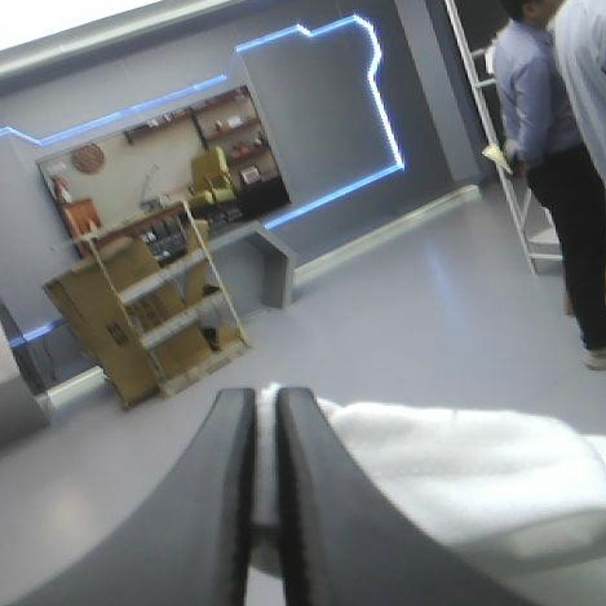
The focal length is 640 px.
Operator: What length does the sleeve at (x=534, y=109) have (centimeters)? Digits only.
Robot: 36.6
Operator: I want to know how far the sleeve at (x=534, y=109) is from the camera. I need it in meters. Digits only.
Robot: 2.103
